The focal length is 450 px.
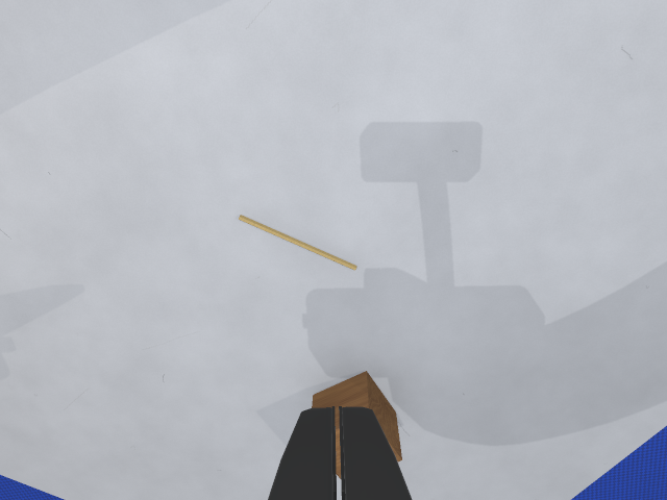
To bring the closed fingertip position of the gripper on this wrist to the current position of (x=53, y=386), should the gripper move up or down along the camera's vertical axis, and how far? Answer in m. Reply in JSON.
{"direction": "down", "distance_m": 0.058}

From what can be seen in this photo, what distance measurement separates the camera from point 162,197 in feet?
0.85

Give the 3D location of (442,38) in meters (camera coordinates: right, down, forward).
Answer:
(0.054, -0.105, 0.221)

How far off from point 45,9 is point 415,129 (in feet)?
0.64

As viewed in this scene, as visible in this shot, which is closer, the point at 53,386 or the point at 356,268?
the point at 356,268

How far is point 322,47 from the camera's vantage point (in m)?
0.22

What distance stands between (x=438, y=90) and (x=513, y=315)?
149 millimetres

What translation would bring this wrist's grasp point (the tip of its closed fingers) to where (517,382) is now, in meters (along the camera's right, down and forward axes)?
(0.126, 0.051, 0.197)

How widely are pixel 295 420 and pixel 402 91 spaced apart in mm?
239

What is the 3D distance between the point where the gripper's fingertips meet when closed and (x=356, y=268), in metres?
0.17

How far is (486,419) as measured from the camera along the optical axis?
325 millimetres

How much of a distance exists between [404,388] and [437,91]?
0.20 metres

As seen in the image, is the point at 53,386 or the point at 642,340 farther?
the point at 53,386

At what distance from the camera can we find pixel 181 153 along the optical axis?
24.9cm

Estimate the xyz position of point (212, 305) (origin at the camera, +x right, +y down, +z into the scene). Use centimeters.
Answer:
(-7.9, 3.6, 29.1)

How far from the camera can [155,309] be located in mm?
293

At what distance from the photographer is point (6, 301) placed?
294 mm

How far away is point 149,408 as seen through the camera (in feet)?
1.08

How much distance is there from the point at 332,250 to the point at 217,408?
0.15 metres

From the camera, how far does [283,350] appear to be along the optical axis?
0.998ft

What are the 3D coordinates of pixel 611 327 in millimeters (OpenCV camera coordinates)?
(179, 50, 289)

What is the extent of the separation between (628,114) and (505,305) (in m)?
0.13

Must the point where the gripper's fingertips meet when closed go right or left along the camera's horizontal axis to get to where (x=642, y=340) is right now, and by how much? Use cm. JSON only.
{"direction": "right", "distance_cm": 20.1}

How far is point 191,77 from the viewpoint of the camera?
0.762 feet
